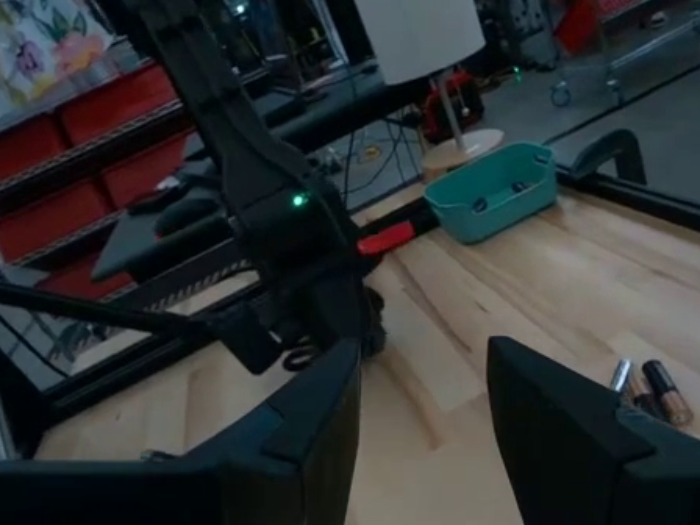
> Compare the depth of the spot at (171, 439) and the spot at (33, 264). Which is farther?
spot at (33, 264)
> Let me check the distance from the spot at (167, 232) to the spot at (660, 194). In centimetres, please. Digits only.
79.6
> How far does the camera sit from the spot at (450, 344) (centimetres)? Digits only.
46.7
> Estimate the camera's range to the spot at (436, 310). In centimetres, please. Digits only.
52.3
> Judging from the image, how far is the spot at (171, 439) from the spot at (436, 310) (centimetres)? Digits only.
30.1
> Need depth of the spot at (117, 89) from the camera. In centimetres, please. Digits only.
231.0
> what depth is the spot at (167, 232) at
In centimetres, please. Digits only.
95.8
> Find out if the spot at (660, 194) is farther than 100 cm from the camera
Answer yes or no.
No
